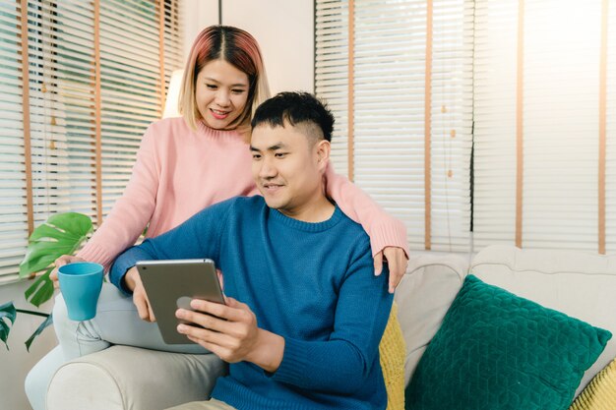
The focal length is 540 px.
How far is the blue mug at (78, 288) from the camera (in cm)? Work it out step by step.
Edge pixels: (80, 261), (80, 321)
Actual span ≈ 12.3 cm
Span in pixels = 321 - 261 = 60 px
Depth = focal length · actual span / span in pixels = 540 · 12.3 / 60 = 110.7 cm
